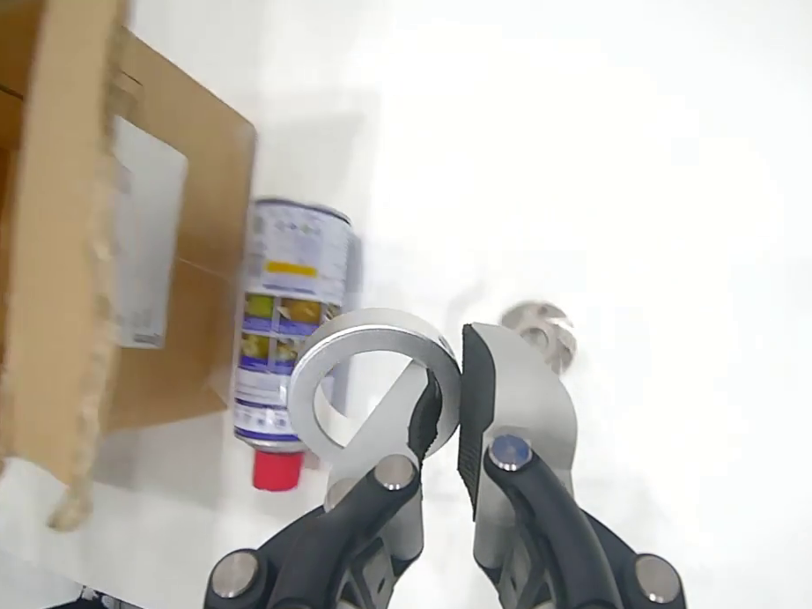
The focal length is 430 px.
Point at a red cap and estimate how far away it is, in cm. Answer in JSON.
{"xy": [276, 471], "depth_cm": 29.1}
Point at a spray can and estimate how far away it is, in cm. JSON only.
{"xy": [295, 271], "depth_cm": 26.7}
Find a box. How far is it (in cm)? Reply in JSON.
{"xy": [53, 252], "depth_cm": 15.9}
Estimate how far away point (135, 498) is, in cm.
37.1
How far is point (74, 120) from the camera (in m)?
0.148
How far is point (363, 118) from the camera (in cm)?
32.5
